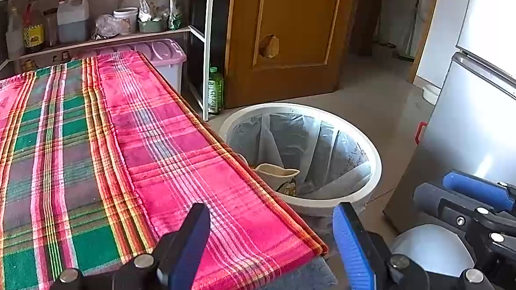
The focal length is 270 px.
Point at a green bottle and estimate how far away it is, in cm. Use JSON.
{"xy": [214, 77], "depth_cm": 120.8}
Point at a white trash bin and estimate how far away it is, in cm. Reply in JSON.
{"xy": [338, 162], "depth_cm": 46.9}
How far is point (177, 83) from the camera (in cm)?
109.7
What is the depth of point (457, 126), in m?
0.574
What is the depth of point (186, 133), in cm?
29.9
